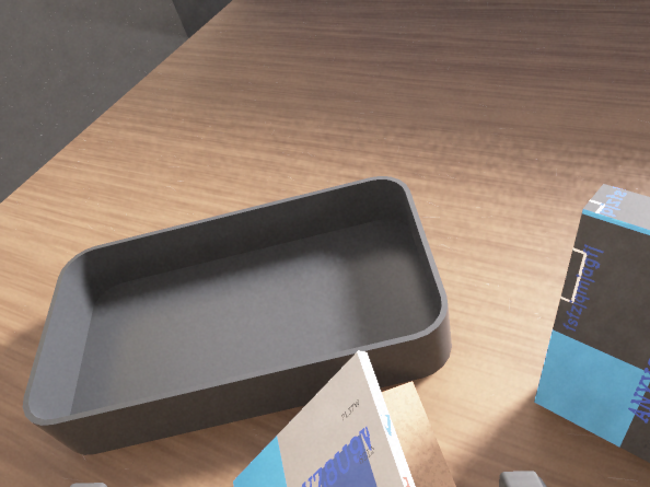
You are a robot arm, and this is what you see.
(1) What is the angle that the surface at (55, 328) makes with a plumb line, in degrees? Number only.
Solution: 0
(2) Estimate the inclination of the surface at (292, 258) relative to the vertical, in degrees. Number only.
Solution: 90
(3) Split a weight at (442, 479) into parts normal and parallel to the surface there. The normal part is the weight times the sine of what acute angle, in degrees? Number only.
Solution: 90
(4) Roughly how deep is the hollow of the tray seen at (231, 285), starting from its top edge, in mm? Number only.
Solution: 46
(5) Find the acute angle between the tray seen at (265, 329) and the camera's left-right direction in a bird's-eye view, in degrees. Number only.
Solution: 7
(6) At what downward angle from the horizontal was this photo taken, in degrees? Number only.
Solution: 45
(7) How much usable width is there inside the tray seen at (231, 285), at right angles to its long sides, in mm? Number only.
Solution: 157
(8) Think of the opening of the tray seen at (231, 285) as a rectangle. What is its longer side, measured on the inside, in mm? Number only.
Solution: 289
